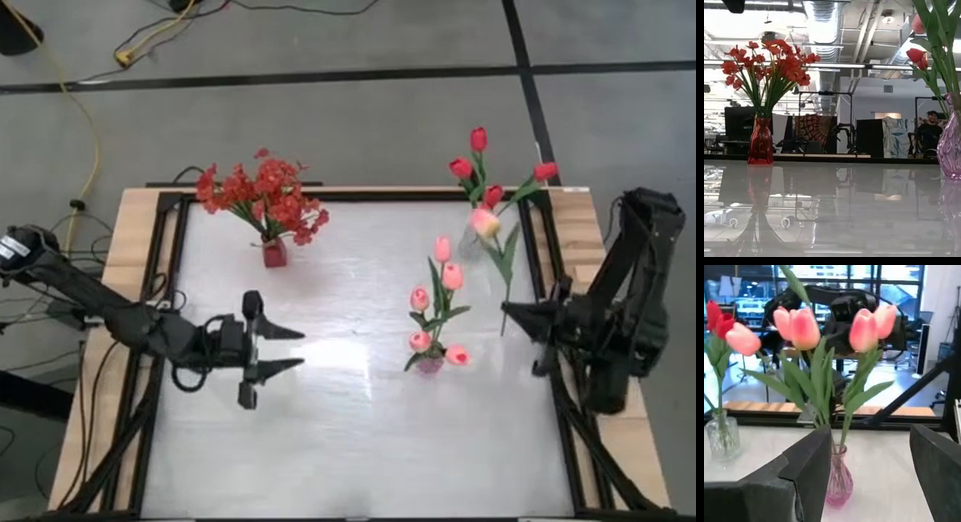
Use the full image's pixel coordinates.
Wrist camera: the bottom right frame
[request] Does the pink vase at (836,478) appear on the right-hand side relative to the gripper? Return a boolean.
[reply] False
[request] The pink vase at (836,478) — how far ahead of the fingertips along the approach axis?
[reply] Something like 9.1 inches.
